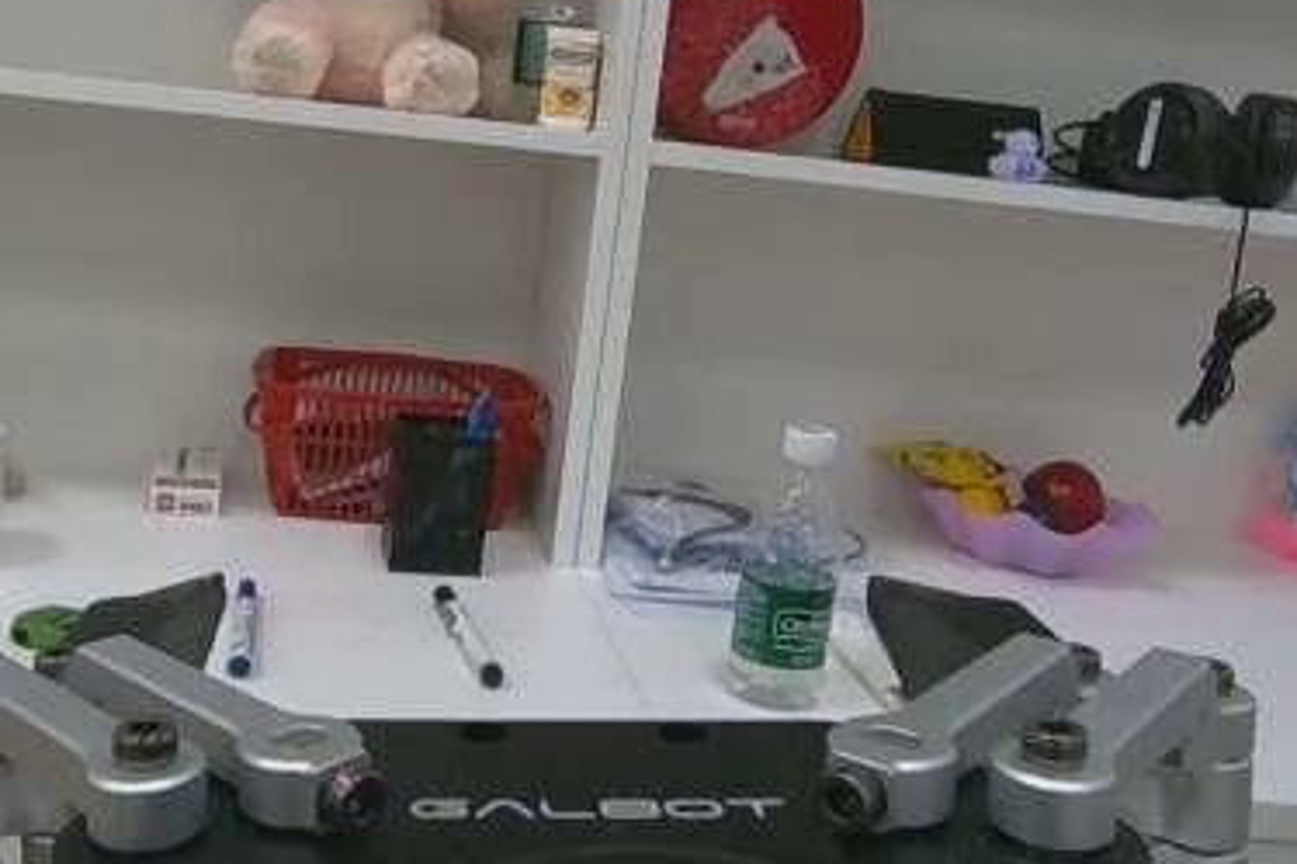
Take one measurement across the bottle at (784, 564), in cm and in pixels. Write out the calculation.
Real span ≈ 5.5 cm
Edge pixels: (746, 558), (835, 572)
Apparent span = √((835 − 746)² + (572 − 558)²) = 90 px
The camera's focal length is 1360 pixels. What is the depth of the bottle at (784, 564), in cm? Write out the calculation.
Depth = focal length × real span ÷ apparent span = 1360 × 5.5 ÷ 90 = 83.1 cm
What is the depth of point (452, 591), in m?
0.97
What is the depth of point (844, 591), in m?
1.07
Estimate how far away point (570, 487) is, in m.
1.09
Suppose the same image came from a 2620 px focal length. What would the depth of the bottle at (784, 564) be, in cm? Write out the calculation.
Depth = focal length × real span ÷ apparent span = 2620 × 5.5 ÷ 90 = 160.1 cm
